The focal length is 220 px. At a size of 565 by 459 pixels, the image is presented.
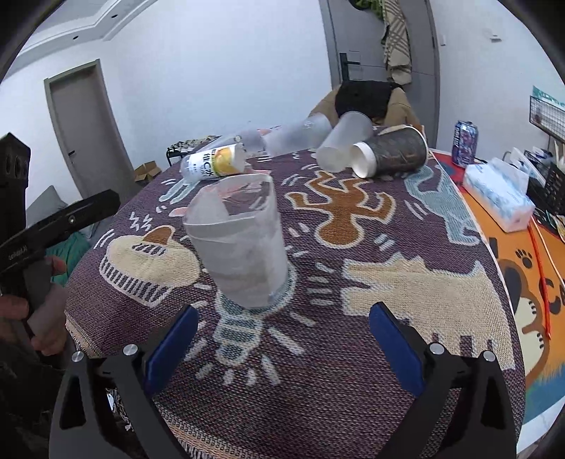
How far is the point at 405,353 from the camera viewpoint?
69mm

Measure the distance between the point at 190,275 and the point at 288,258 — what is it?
11.7 centimetres

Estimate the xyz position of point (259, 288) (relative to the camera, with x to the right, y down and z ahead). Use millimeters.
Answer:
(-18, 37, 168)

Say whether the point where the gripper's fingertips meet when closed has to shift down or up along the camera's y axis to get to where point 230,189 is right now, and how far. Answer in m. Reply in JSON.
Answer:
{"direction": "up", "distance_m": 0.079}

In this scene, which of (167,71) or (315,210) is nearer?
(315,210)

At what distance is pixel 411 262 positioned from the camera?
0.670 ft

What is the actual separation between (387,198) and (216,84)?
1976mm

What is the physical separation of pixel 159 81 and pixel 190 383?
2.55m

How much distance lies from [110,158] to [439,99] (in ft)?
11.30

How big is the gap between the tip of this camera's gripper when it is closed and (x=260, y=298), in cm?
5.3

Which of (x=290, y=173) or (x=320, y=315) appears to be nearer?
(x=320, y=315)

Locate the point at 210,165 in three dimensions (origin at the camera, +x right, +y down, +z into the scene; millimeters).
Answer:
(-144, -154, 400)

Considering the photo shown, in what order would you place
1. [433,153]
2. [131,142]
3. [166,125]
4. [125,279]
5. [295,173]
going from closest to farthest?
[125,279] < [295,173] < [433,153] < [166,125] < [131,142]

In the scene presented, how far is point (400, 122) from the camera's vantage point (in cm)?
68.5

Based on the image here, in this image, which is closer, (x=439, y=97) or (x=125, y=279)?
(x=125, y=279)

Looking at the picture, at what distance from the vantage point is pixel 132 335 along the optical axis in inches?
7.20

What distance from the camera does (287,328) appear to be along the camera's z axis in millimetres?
179

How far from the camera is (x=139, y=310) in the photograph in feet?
0.68

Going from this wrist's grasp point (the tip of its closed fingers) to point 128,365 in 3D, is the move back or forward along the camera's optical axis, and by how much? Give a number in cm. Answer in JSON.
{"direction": "back", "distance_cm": 7.6}

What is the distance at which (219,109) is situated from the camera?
5.552 ft

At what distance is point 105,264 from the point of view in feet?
0.91

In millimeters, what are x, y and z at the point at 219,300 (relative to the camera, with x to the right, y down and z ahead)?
(-64, 60, 211)

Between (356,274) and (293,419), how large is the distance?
14.8 cm

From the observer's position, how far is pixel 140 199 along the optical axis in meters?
0.41

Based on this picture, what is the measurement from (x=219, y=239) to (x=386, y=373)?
0.522ft

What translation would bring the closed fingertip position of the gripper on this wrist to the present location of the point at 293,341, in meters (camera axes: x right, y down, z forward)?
(0.008, 0.047, 0.040)

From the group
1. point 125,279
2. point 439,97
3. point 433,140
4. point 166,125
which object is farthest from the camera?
point 166,125
